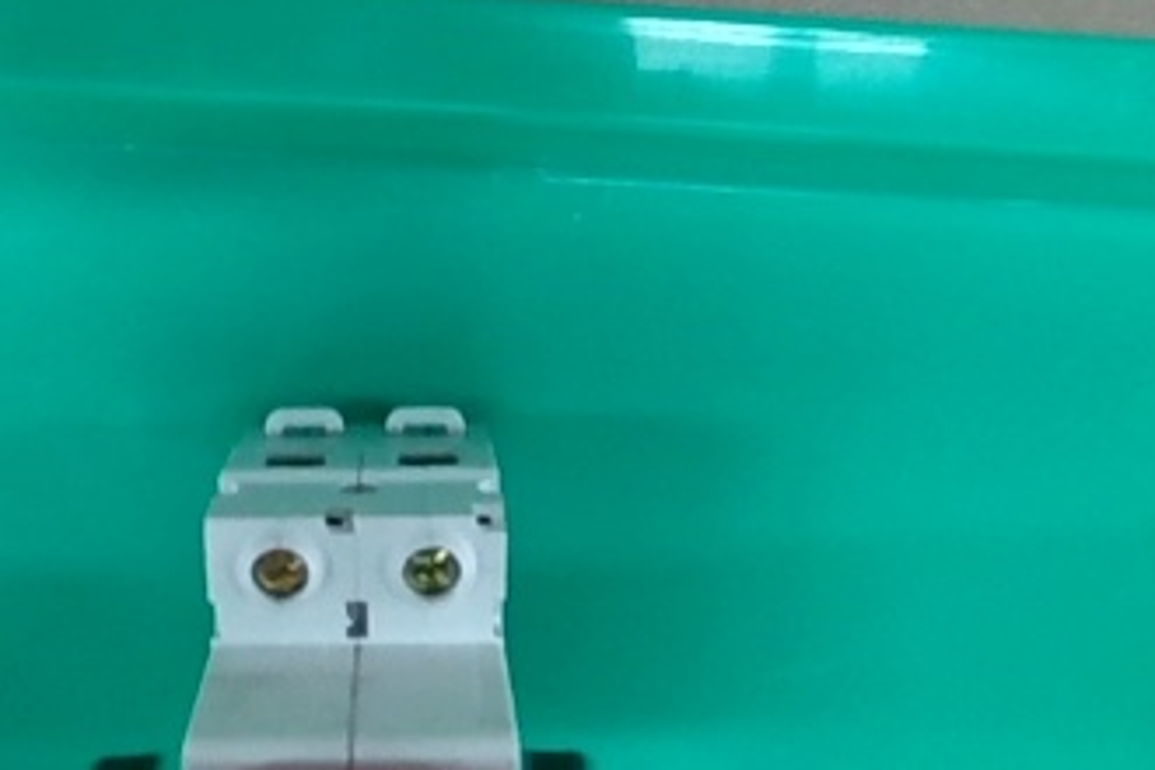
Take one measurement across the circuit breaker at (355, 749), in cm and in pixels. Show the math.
True size ≈ 3.5 cm
Endpoints: (183, 754), (515, 745)
Apparent size = √((515 - 183)² + (754 - 745)²) = 332 px
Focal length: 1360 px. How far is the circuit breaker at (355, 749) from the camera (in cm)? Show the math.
Depth = focal length · true size / apparent size = 1360 · 3.5 / 332 = 14.3 cm
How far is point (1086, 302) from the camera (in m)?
0.20
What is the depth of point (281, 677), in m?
0.15
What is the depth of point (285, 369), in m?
0.20
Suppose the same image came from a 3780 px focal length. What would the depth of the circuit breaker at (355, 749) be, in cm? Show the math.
Depth = focal length · true size / apparent size = 3780 · 3.5 / 332 = 39.8 cm
